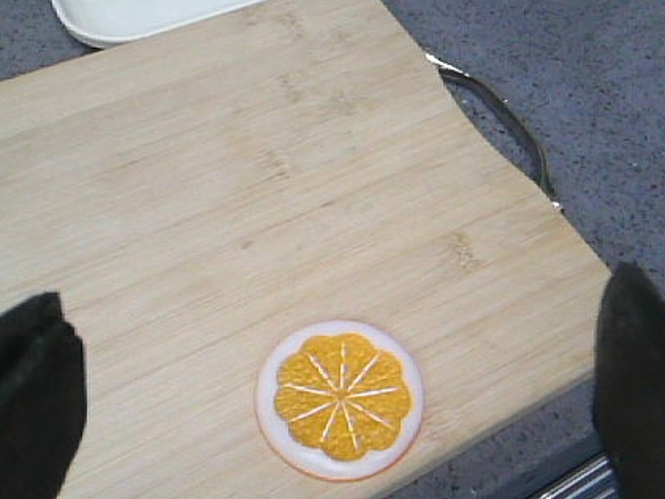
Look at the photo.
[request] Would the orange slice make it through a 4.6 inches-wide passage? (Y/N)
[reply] Y
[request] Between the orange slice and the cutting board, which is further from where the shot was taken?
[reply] The cutting board
